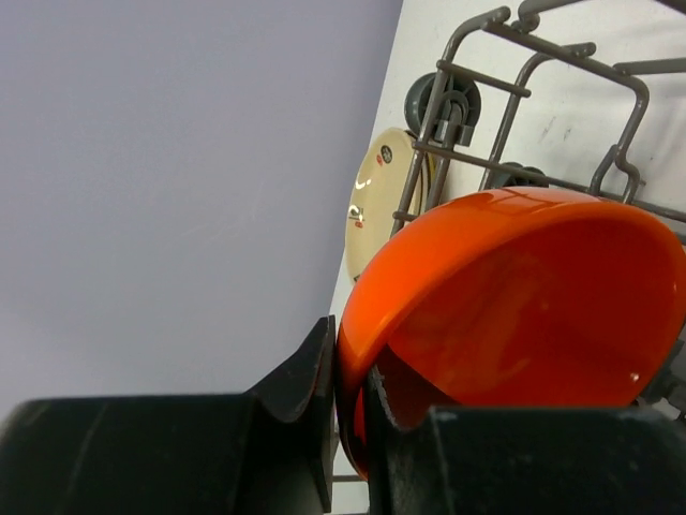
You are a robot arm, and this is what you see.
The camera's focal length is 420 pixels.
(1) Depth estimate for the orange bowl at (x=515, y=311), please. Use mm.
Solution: 159 mm.
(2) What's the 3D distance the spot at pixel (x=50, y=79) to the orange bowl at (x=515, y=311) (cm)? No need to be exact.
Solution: 52 cm.
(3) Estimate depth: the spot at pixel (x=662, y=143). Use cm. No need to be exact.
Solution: 17 cm.
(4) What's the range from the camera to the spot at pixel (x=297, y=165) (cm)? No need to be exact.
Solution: 54 cm.
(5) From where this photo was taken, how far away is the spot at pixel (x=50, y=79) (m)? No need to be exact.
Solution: 0.44 m.
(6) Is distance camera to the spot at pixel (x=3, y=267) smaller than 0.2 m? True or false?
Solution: False.
